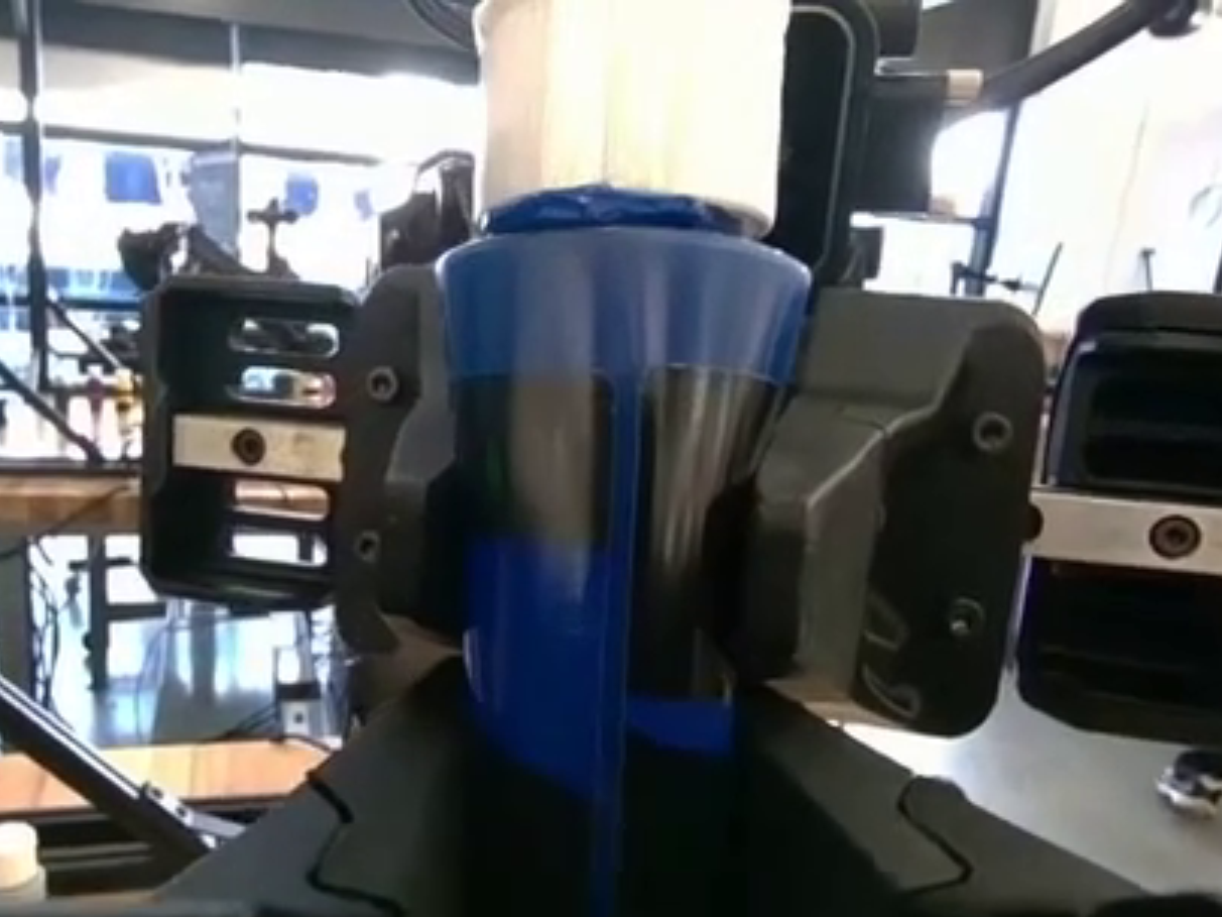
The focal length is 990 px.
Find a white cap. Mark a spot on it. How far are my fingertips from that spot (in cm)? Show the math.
Where the fingertips would meet: pixel (603, 703), depth ≈ 10.9 cm
White cap: pixel (627, 80), depth ≈ 8.0 cm
Ahead = object depth − fingertip depth = 8.0 − 10.9 = -2.9 cm
Right of the fingertips ≈ -0.1 cm
Down from the fingertips ≈ -5.5 cm
Total distance = √(ahead² + right² + down²) = √((-2.9)² + (-0.1)² + (-5.5)²) = 6.2 cm
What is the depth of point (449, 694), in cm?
9.2
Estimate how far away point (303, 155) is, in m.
4.143
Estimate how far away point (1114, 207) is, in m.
4.005
